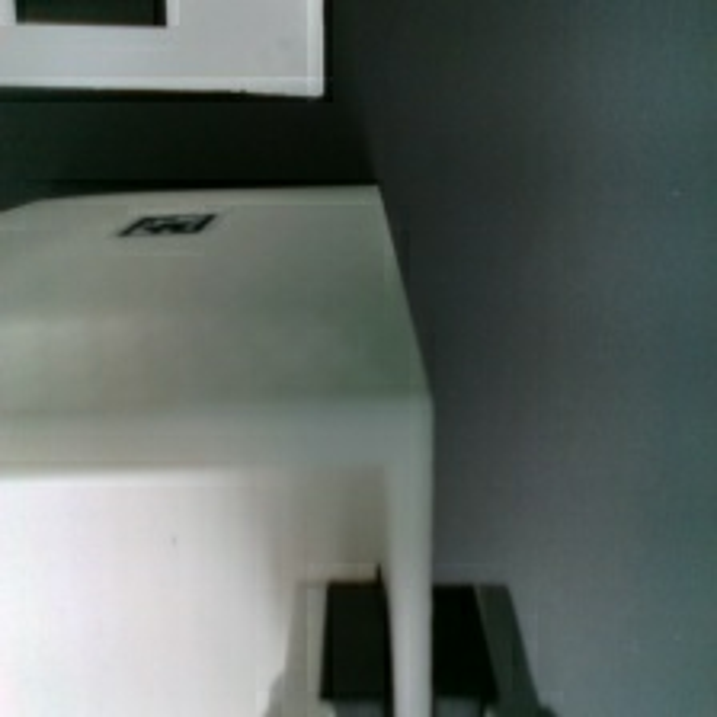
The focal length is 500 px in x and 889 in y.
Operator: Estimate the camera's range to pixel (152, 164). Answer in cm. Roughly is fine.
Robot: Maybe 17 centimeters.
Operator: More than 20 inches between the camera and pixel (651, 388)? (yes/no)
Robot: no
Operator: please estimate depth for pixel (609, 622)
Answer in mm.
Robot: 201 millimeters or so.
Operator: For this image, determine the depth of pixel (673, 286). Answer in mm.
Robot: Pixel (673, 286) sits about 180 millimeters away.
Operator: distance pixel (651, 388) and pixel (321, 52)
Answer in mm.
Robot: roughly 136 millimeters
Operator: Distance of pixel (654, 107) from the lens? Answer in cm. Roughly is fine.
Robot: Somewhere near 17 centimeters.
